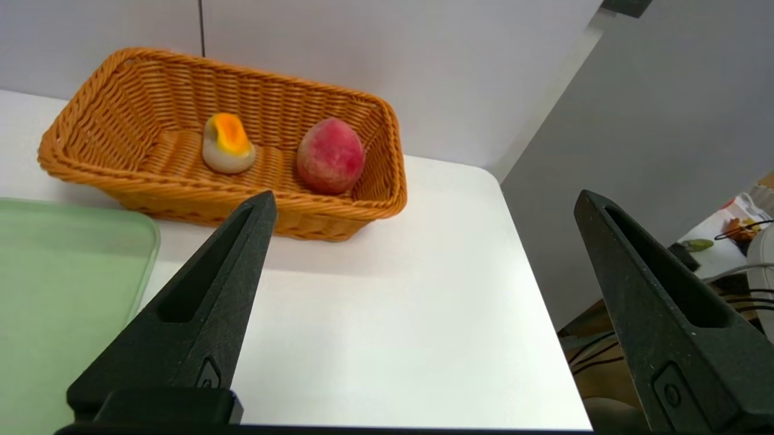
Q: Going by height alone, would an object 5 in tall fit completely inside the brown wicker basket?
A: no
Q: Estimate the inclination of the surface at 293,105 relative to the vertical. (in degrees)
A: 17
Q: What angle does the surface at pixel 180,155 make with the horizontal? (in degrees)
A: 1
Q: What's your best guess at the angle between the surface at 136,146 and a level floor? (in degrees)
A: 62
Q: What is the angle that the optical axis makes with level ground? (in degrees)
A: 45
